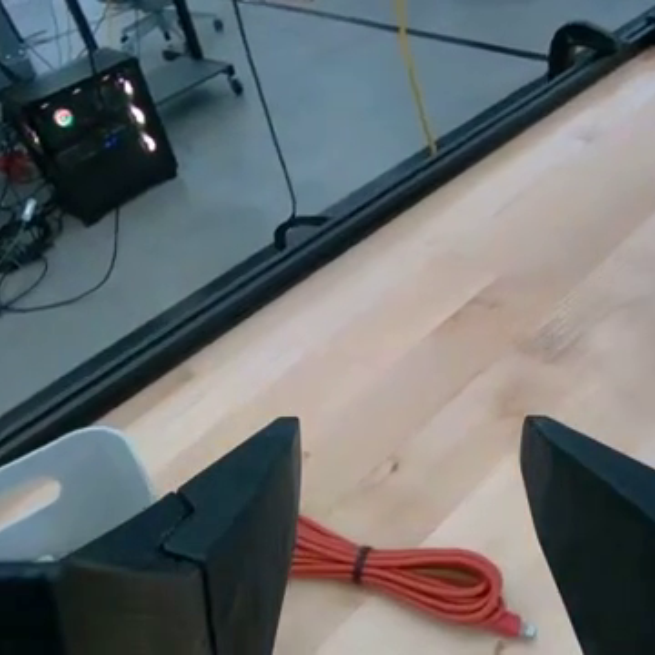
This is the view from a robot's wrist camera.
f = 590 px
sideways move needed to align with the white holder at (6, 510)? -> 17.6 centimeters to the left
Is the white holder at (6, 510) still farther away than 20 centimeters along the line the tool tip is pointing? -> No
